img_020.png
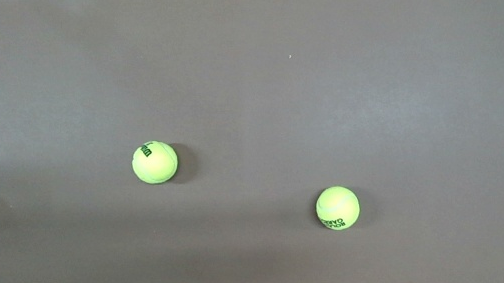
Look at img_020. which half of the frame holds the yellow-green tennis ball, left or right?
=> left
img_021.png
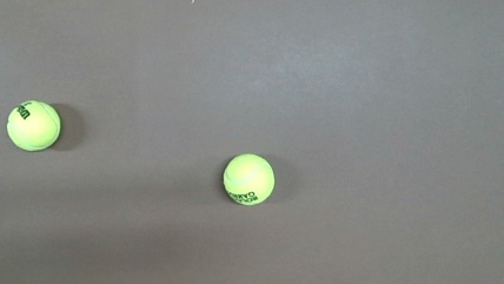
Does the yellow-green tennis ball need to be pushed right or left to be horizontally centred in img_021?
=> right
